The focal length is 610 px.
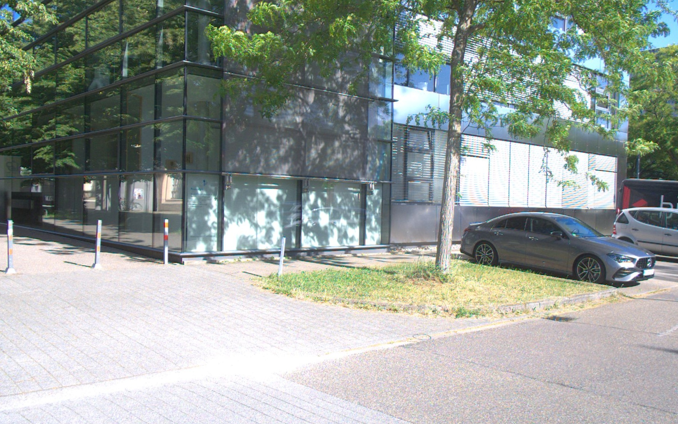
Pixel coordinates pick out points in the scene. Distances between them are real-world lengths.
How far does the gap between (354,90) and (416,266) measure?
172 inches

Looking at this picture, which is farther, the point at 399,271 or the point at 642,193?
the point at 642,193

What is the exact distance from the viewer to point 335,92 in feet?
50.3

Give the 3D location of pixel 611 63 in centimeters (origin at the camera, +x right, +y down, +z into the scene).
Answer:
(651, -338, 1469)

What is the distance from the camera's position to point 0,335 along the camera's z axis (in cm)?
687

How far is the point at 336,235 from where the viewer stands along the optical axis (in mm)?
15935

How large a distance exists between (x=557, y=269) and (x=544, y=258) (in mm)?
415

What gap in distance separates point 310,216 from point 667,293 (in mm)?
8077

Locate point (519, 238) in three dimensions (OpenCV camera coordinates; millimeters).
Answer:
(4346, 614, 14821)

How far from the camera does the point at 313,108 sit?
1488 centimetres

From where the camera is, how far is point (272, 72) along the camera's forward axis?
1164 cm

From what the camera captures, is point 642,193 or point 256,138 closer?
point 256,138

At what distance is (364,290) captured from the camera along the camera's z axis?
34.0 feet

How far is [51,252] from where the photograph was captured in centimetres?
1455

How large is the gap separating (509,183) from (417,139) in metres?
4.77

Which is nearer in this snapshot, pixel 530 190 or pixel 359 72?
pixel 359 72

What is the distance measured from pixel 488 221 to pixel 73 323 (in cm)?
1098

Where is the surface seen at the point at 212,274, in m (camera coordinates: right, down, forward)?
(-2.39, 1.13, 11.54)

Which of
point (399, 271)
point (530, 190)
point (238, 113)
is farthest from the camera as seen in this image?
point (530, 190)

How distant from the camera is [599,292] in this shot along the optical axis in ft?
38.1

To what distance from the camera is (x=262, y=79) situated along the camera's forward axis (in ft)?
39.4

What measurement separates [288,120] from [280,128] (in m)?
0.33

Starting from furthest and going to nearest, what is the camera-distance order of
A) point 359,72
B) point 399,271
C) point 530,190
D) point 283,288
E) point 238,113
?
point 530,190
point 359,72
point 238,113
point 399,271
point 283,288
